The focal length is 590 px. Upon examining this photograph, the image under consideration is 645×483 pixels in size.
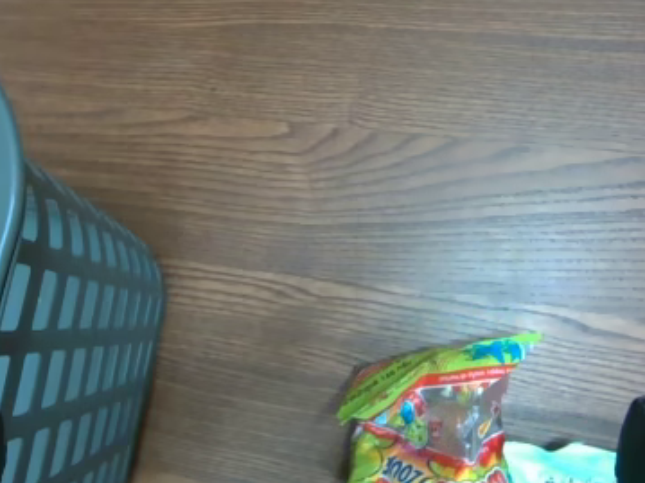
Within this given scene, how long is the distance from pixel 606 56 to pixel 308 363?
331 mm

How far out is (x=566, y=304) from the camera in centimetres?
43.2

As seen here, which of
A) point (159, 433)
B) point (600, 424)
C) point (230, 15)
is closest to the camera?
point (600, 424)

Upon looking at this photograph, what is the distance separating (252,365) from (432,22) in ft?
1.02

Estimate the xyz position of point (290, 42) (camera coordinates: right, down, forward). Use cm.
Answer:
(-2.8, -16.9, 48.8)

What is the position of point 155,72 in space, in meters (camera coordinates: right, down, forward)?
(-0.146, -0.147, 0.499)

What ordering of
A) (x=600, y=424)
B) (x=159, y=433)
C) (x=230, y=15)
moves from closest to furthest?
(x=600, y=424), (x=159, y=433), (x=230, y=15)

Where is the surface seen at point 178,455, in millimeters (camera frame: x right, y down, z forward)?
(-111, 165, 450)

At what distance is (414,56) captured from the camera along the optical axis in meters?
0.47

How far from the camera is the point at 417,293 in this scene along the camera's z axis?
0.45 m

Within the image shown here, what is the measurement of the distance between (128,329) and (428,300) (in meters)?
0.22

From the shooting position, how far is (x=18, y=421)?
0.801 feet

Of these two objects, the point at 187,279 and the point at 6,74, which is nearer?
the point at 187,279

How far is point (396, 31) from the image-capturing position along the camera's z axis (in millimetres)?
478

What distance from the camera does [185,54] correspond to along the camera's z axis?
1.633 ft

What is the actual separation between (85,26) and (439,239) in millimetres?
366

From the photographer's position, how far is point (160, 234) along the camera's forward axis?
477mm

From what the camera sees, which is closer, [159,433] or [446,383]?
[446,383]

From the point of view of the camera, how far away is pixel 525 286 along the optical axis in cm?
43.7

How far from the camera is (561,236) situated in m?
0.44

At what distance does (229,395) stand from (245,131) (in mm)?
212

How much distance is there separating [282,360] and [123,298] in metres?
0.15

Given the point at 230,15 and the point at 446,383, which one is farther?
the point at 230,15
